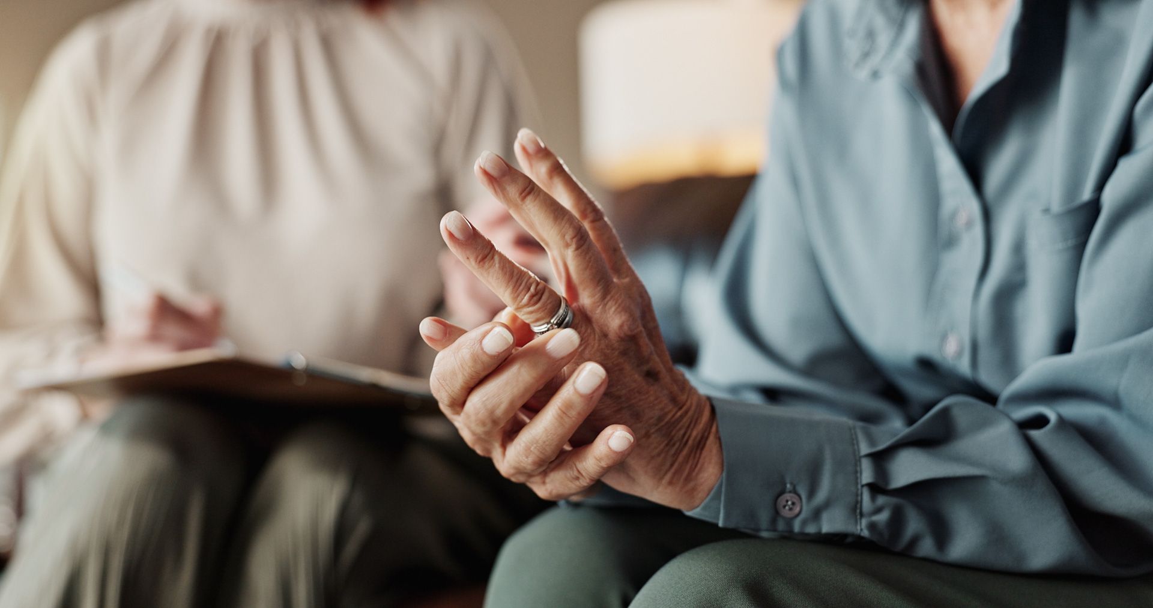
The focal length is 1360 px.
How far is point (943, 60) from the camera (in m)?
0.79
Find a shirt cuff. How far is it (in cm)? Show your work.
Position in the image: (783, 472)
Edge pixels: (725, 458), (859, 488)
Size in the image = sqrt((859 - 725)^2 + (488 - 458)^2) = 137 px
Physical size: about 6.7 cm
Depth = focal length * physical size / size in the image = 1360 * 6.7 / 137 = 66.5 cm
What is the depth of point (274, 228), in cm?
113.2
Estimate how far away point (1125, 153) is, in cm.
68.4
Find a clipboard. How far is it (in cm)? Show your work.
Position in the image: (250, 382)
Edge pixels: (26, 379), (430, 393)
Size in the image = sqrt((430 - 26)^2 + (393 - 379)^2) = 404 px
Physical size: about 25.3 cm
Depth = focal length * physical size / size in the image = 1360 * 25.3 / 404 = 85.2 cm
